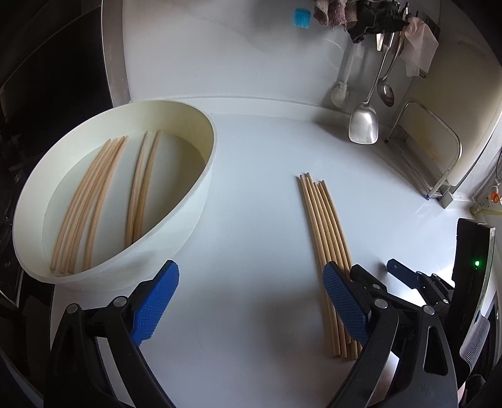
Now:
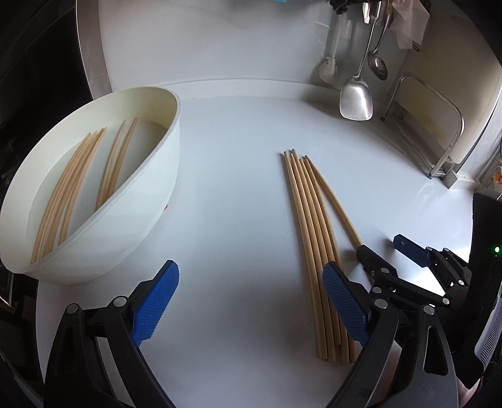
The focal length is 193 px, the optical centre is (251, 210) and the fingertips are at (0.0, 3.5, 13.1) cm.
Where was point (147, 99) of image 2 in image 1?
[173, 113]
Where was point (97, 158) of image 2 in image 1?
[121, 167]
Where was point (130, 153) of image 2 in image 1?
[159, 166]
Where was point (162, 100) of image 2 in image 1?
[188, 116]
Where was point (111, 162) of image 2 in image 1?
[139, 173]
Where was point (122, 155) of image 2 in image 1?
[150, 167]
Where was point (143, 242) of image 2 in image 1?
[175, 255]
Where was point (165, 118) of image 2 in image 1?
[191, 135]
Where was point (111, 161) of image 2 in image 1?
[139, 172]
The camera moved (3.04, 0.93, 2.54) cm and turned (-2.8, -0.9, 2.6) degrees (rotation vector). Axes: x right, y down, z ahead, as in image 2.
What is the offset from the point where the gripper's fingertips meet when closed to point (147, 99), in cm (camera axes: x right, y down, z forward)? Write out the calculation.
In image 1: (173, 113)
Lens distortion: too large to triangulate
Depth by eye ≈ 21.4 cm
Right of the camera ≈ -14.8 cm
Down from the camera ≈ -16.0 cm
From the fingertips = (right, down, depth) − fingertips = (-14.8, -16.0, 21.4) − (0.0, 3.5, 13.1) = (-14.8, -19.5, 8.3) cm
Between the fingers? no
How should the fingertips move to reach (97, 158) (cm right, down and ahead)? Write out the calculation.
In image 1: (121, 167)
Lens distortion: too large to triangulate
Depth by eye ≈ 19.4 cm
Right of the camera ≈ -21.0 cm
Down from the camera ≈ -7.0 cm
From the fingertips = (right, down, depth) − fingertips = (-21.0, -7.0, 19.4) − (0.0, 3.5, 13.1) = (-21.0, -10.5, 6.3) cm
Between the fingers? no
